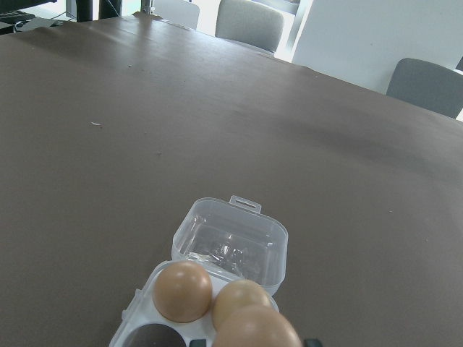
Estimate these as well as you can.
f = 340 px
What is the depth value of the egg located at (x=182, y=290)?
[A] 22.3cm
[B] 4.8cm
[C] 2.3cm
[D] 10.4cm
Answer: [A]
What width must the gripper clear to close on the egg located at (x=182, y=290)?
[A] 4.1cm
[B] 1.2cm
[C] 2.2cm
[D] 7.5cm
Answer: [A]
